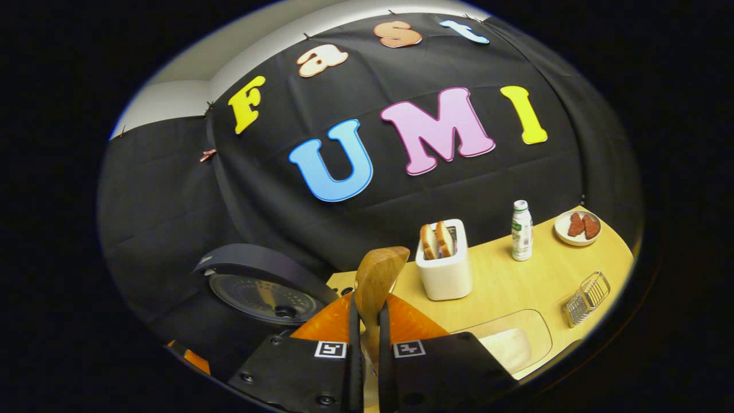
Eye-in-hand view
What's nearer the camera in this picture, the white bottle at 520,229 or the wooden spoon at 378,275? the wooden spoon
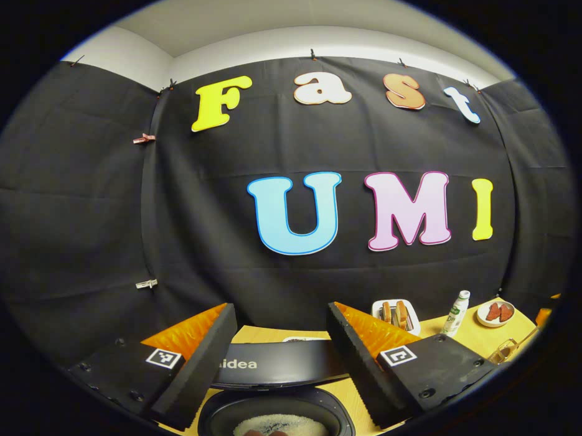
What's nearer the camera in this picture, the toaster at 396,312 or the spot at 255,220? the toaster at 396,312
